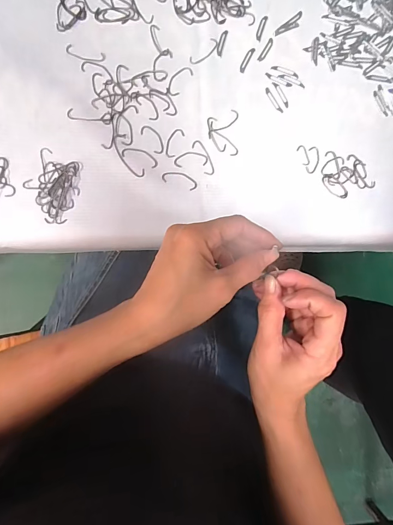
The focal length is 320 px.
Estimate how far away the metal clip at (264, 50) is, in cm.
38.2
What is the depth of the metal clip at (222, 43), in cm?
37.5
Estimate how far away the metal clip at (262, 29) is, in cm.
38.2
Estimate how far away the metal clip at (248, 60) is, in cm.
37.7
